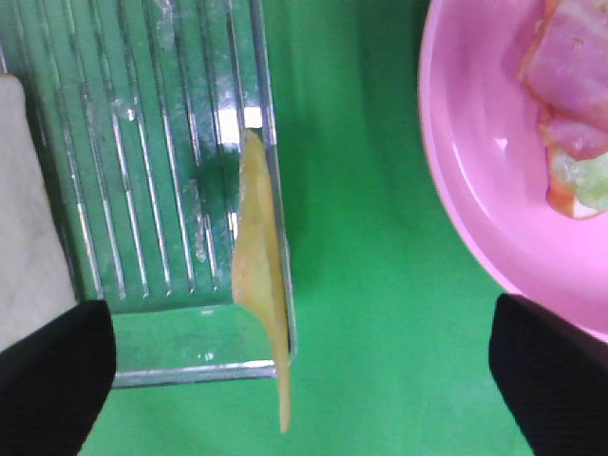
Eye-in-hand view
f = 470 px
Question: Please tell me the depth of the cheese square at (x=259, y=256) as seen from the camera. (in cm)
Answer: 19.2 cm

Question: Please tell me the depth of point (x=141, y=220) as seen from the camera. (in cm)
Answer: 21.3 cm

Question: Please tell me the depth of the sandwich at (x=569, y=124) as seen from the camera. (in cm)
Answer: 17.0 cm

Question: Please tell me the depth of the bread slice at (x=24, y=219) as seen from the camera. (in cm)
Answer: 19.4 cm

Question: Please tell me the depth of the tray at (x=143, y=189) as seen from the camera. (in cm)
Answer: 21.0 cm

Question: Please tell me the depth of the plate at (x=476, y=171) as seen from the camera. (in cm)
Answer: 19.6 cm

